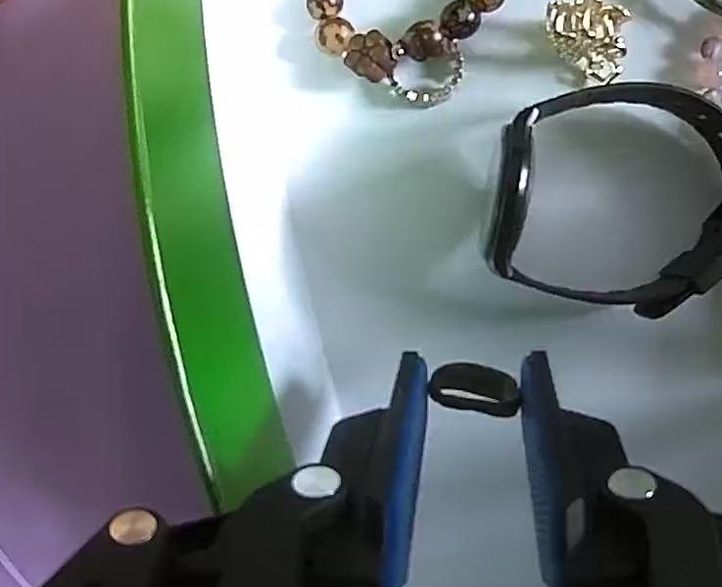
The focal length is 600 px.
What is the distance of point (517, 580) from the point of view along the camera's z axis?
0.155 meters

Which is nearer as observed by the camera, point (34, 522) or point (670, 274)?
point (670, 274)

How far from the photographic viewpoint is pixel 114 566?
0.225 ft

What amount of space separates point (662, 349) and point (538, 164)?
0.060 metres

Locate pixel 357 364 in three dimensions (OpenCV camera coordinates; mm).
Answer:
(-1, 19, 164)

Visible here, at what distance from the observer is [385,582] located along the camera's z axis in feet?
0.241

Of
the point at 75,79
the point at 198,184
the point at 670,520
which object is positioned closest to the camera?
the point at 670,520

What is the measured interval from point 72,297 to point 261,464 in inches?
4.41

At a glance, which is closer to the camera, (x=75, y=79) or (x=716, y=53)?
(x=716, y=53)

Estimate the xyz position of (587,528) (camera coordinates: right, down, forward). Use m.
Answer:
(0.030, 0.034, 0.075)

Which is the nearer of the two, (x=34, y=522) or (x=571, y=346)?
(x=571, y=346)

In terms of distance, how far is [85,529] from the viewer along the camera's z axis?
192 millimetres

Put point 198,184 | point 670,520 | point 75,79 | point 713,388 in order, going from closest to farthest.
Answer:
point 670,520, point 198,184, point 713,388, point 75,79

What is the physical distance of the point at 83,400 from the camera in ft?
0.621

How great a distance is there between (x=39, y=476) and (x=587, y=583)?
20.0 cm

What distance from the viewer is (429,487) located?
16.1 centimetres

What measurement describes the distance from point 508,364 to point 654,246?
0.050m

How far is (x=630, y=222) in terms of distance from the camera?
0.145 m

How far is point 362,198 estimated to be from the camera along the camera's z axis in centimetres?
16.3

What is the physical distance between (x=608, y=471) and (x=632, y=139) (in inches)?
3.87

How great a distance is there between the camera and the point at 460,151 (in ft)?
0.513

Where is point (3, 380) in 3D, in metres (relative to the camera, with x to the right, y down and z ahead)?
(-0.138, 0.037, 0.200)

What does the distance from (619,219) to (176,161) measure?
11.0 cm
